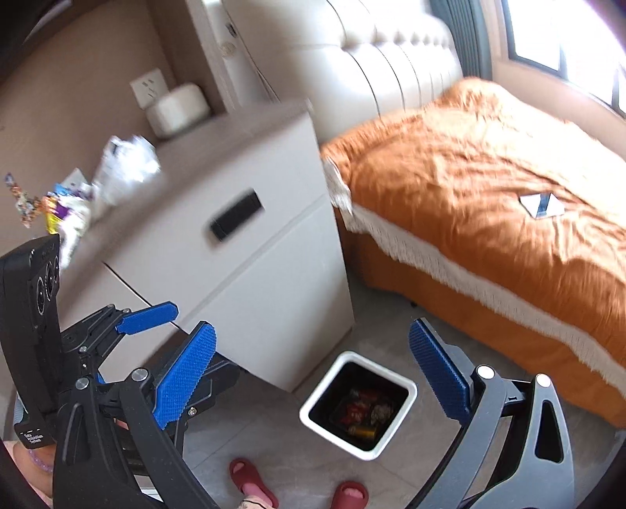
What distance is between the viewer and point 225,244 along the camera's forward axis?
302 millimetres

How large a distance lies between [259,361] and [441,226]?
495 mm

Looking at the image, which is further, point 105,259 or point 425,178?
point 425,178

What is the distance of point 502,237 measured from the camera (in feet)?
1.30

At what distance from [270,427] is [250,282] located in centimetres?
64.6

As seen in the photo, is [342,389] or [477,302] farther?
[342,389]

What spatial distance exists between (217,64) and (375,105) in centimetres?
51.7

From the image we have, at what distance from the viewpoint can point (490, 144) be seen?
594 millimetres

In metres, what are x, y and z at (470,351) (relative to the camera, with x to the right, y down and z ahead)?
(0.573, 0.339, 0.686)

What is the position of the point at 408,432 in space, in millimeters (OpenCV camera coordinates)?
(310, 565, 577)

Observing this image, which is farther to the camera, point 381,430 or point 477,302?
point 381,430

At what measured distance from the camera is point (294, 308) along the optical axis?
48.6cm

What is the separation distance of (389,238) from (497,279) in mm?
285

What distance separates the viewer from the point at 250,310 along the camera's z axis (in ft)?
1.29

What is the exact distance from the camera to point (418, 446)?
1.754 feet

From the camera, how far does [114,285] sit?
202 mm

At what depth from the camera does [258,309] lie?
40.6cm

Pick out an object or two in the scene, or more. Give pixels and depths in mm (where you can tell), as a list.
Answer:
- colourful snack wrapper [64, 211]
- white nightstand [250, 235]: 326 mm
- crumpled clear plastic wrapper [125, 166]
